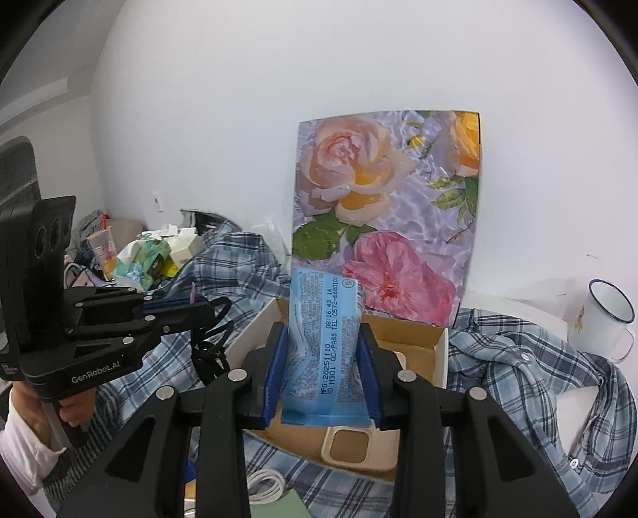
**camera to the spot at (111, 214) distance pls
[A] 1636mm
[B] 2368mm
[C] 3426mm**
[A]

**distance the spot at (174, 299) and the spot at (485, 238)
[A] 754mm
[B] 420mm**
[B]

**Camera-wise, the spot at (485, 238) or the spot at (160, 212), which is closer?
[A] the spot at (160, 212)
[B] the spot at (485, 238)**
[B]

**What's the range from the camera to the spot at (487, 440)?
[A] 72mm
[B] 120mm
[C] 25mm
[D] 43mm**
[D]

